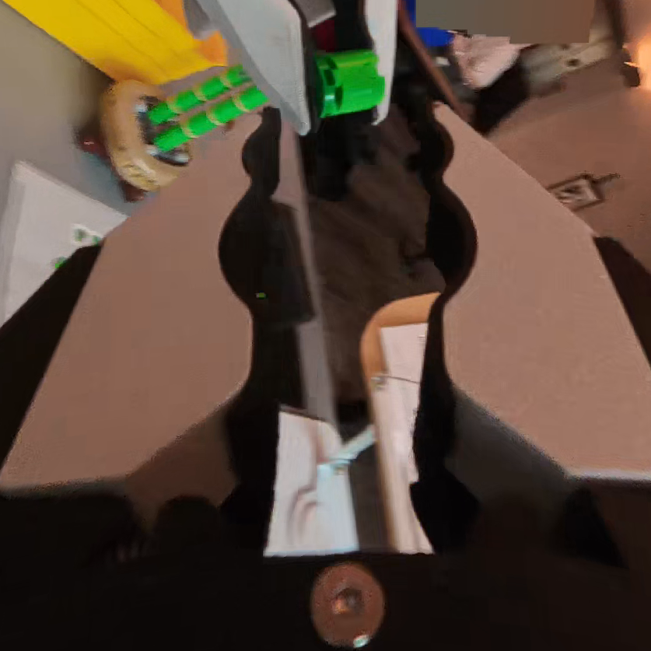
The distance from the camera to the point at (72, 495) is 70 mm.
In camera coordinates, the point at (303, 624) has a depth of 57 mm.
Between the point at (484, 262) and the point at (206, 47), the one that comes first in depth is the point at (484, 262).
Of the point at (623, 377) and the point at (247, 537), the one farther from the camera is the point at (247, 537).
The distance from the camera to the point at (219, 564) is 61 mm.
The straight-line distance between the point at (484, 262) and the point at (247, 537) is 509 mm.
